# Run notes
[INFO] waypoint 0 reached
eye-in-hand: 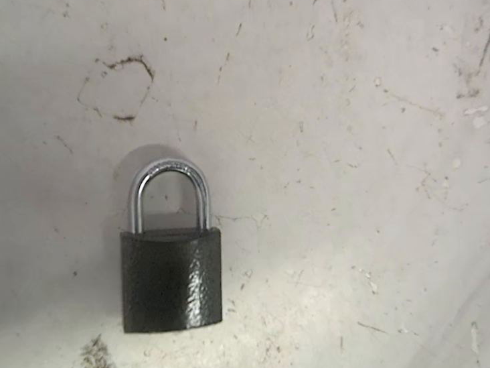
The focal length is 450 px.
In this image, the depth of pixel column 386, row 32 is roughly 0.172 metres.
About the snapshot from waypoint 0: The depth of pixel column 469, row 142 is 0.188 metres.
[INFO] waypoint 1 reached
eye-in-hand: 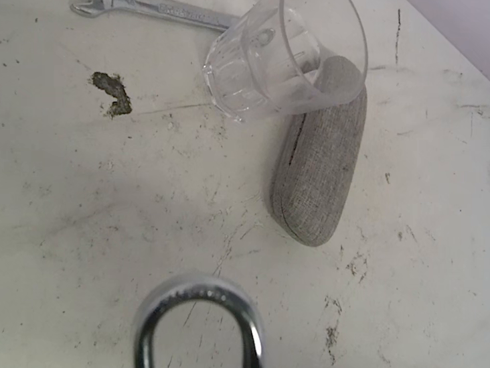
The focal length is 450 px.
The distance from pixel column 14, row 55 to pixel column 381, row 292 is 0.361 metres.
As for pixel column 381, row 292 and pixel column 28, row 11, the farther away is pixel column 381, row 292.
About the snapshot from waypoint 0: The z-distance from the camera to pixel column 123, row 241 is 0.138 metres.
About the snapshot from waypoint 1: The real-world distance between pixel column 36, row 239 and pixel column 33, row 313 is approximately 0.036 metres.
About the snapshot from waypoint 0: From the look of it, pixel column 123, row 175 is 0.144 metres from the camera.
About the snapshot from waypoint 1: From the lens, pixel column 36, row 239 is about 0.239 metres away.
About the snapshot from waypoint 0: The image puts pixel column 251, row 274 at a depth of 0.161 metres.
